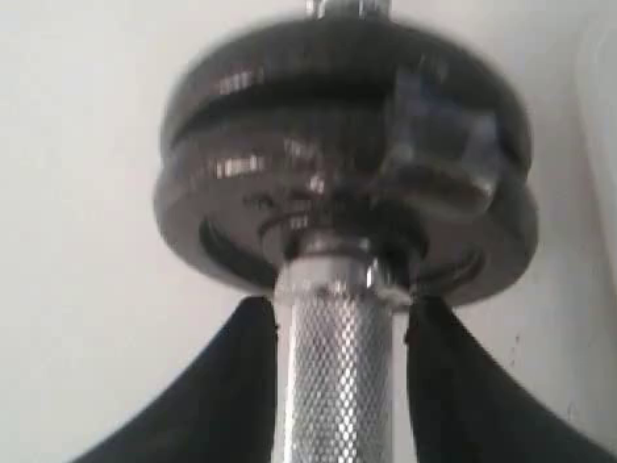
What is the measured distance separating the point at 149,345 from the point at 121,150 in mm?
66

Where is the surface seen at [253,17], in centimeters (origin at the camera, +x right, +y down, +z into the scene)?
(-2.0, -7.7, 23.0)

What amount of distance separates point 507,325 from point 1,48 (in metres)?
0.201

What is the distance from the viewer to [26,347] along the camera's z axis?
0.686 feet

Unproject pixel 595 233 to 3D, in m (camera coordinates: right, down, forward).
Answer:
(0.088, 0.001, 0.198)

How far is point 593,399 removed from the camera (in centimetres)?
18.9

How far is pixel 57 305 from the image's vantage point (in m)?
0.212

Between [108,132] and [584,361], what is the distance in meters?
0.169

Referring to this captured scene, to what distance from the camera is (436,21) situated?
0.727 ft

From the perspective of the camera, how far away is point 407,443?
0.191m

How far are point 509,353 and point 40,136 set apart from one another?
170mm

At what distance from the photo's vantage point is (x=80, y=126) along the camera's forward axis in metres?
0.227

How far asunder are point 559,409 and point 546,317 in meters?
0.026

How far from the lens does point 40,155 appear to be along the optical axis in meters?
0.225

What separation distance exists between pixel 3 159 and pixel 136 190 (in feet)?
0.160

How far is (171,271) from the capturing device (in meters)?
0.211

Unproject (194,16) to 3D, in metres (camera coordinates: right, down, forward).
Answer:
(-0.042, -0.079, 0.233)

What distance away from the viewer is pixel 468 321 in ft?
0.642
